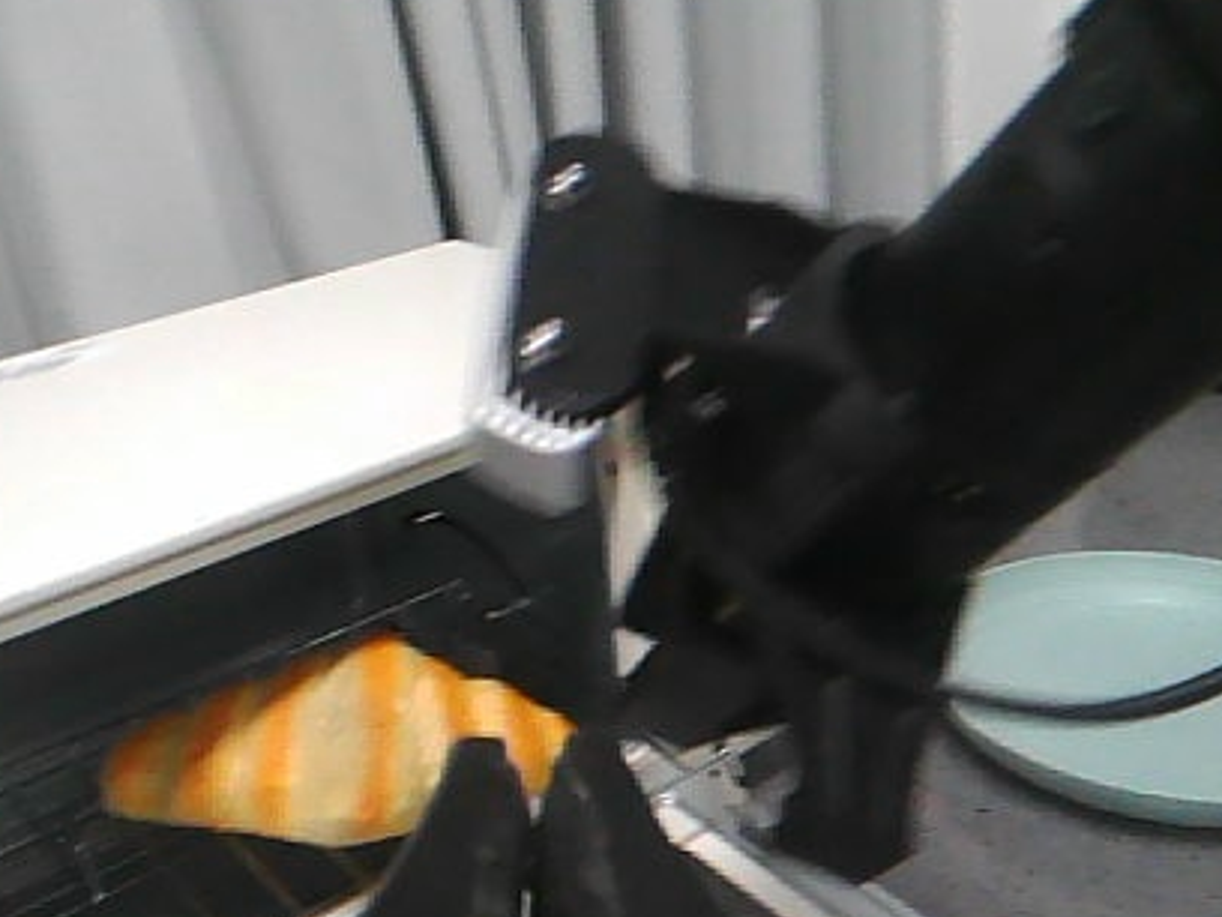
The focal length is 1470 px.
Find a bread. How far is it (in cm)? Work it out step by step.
Location: (327, 750)
Opposite edges: (124, 815), (519, 695)
Span in pixels = √((519 - 124)² + (815 - 695)²) = 413 px
True span ≈ 13.4 cm
Distance from the camera = focal length × true span / span in pixels = 1470 × 13.4 / 413 = 47.7 cm
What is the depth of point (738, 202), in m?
0.265
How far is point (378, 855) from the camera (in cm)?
50.3
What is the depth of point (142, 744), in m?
0.485
